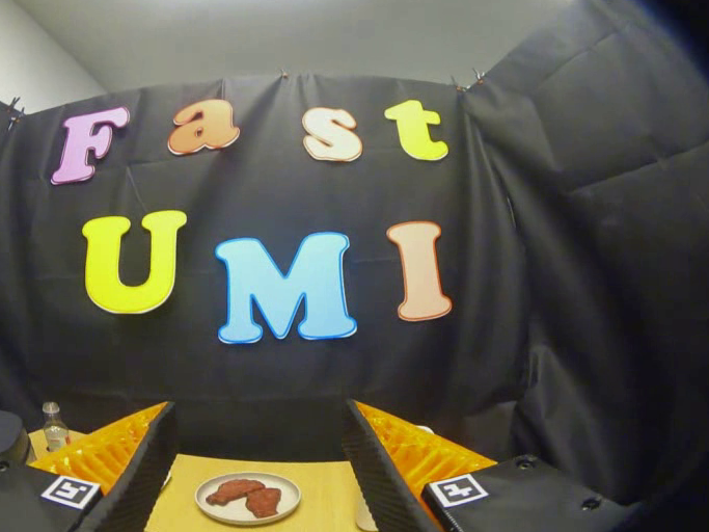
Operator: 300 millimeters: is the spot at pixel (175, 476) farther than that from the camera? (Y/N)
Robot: Y
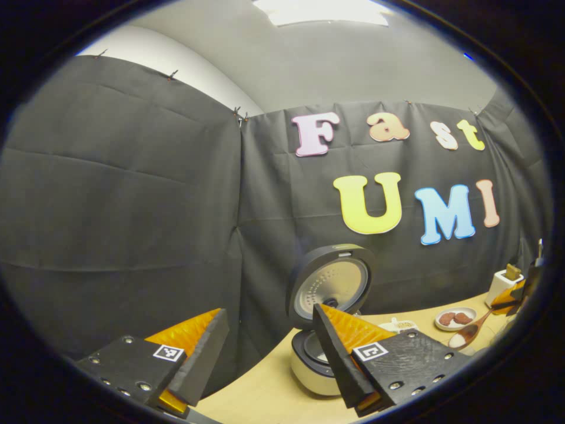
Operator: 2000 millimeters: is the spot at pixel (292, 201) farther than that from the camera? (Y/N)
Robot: N
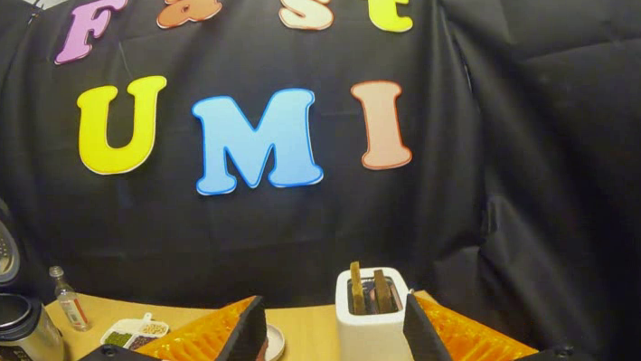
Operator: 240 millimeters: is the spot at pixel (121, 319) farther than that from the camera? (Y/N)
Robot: Y
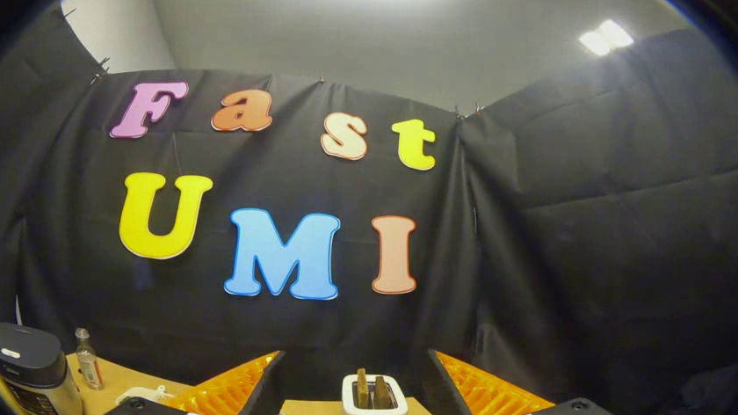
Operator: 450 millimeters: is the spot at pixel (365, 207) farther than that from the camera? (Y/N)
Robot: Y
